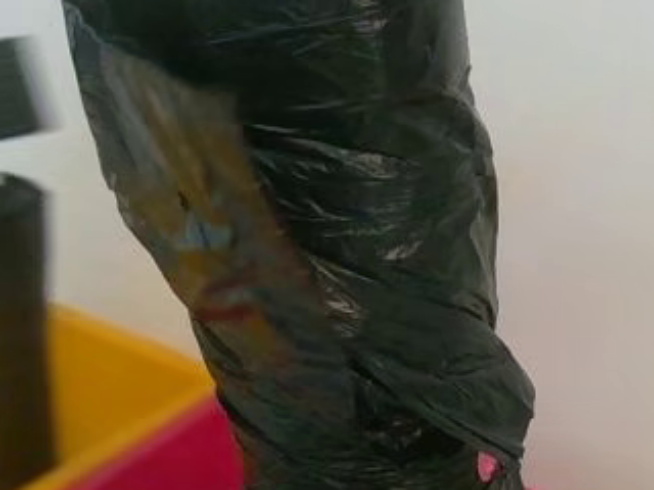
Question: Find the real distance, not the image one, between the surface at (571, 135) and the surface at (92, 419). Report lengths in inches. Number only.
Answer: 12.2

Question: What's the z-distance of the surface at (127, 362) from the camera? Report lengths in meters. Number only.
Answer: 0.452

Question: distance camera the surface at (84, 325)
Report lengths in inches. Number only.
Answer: 18.5

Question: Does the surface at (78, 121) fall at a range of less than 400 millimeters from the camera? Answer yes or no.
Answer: No

